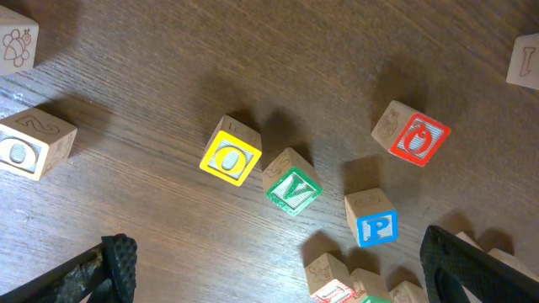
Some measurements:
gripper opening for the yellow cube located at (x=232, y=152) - 3.2 cm
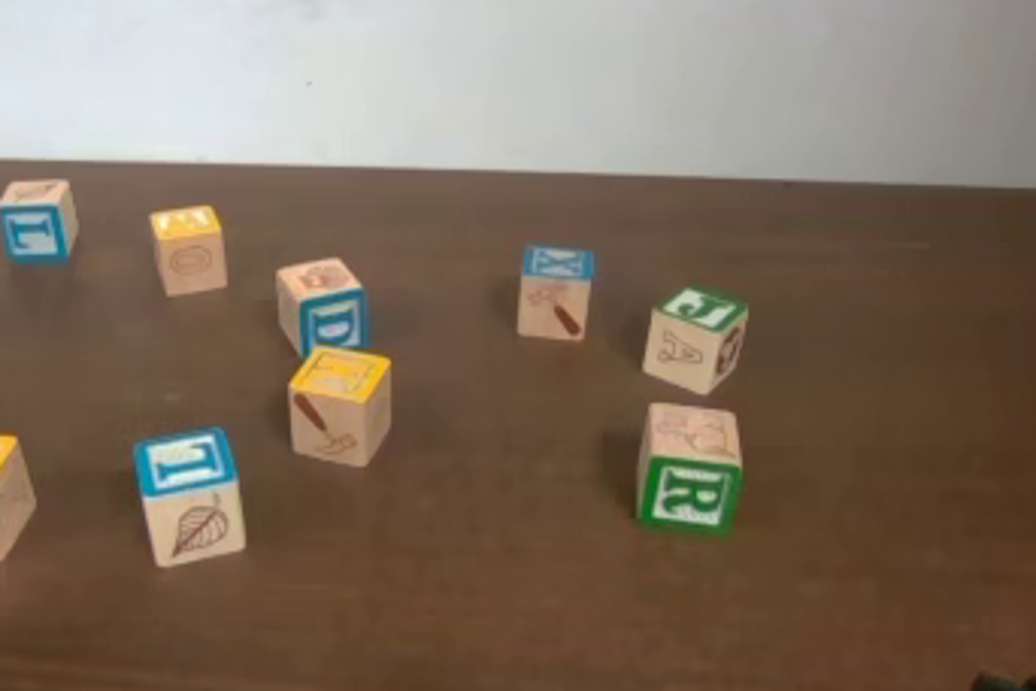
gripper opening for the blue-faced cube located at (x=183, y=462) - 3.0 cm
